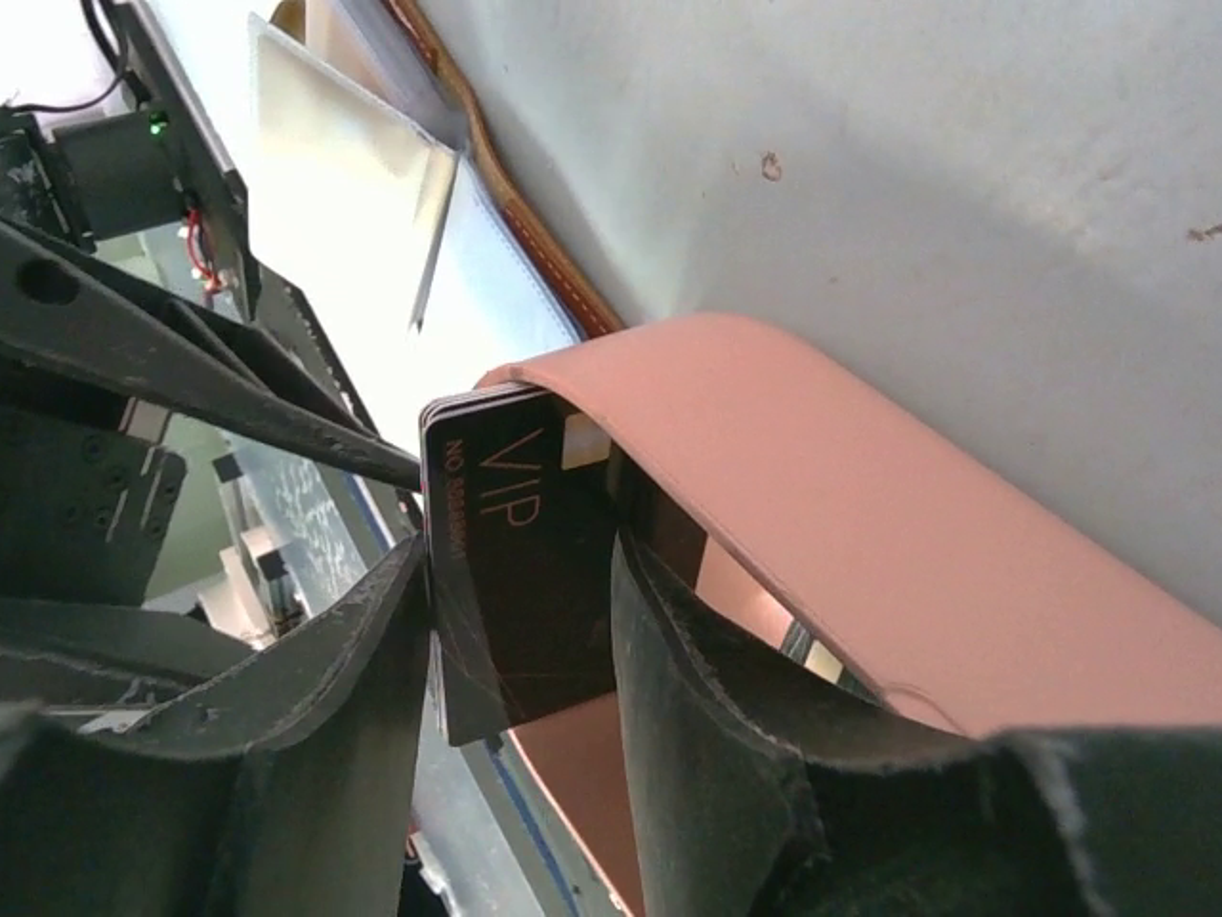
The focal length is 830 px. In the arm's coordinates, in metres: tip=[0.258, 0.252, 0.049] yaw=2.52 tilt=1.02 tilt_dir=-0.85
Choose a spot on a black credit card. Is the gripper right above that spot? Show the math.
Black credit card: at (526, 497)
Going straight down, the gripper lands at: (691, 475)
Offset right in the image ≈ 0.005 m (measured parallel to the ground, though from here the point appears left of the landing spot)
Offset up in the image ≈ 0.018 m (measured parallel to the ground, though from here the point appears below the landing spot)
Image right, in the arm's axes = (cos(yaw), sin(yaw)) = (cos(2.52), sin(2.52)) = (-0.813, 0.582)
Image up, in the arm's axes = (-sin(yaw), cos(yaw)) = (-0.582, -0.813)
Move = offset right × image right + offset up × image up = 0.005 × (-0.813, 0.582) + 0.018 × (-0.582, -0.813) = (-0.015, -0.012) m
New position = tip + move = (0.258, 0.252) + (-0.015, -0.012) = (0.243, 0.240) m
Length of the move = √((-0.015)² + (-0.012)²) = 0.019 m
Lined up (within 0.02 m)? 0.019 < 0.02, so yes
